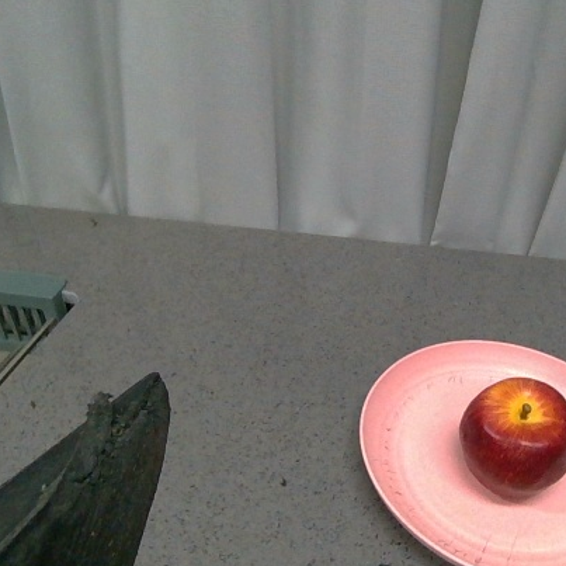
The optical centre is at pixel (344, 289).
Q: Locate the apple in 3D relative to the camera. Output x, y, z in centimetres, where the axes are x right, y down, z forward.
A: 11.7, 9.7, 37.4
